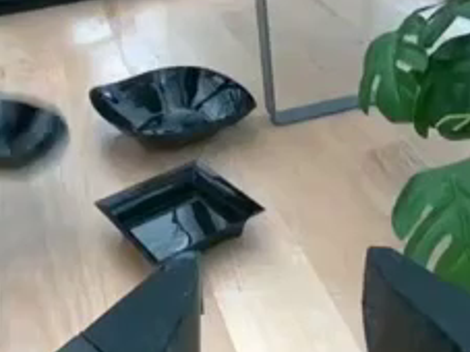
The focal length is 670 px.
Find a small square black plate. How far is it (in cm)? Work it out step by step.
Location: (183, 210)
Endpoints: (125, 236), (238, 189)
Size in pixels = sqrt((238 - 125)^2 + (236 - 189)^2) = 122 px
True size ≈ 6.0 cm
Distance = focal length * true size / size in pixels = 670 * 6.0 / 122 = 33.0 cm
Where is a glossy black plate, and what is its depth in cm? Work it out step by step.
Location: (174, 104)
Endpoints: (110, 122), (243, 88)
Size in pixels = sqrt((243 - 110)^2 + (122 - 88)^2) = 137 px
True size ≈ 8.4 cm
Distance = focal length * true size / size in pixels = 670 * 8.4 / 137 = 41.1 cm
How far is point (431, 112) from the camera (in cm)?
28.8
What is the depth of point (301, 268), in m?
0.303
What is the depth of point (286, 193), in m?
0.353
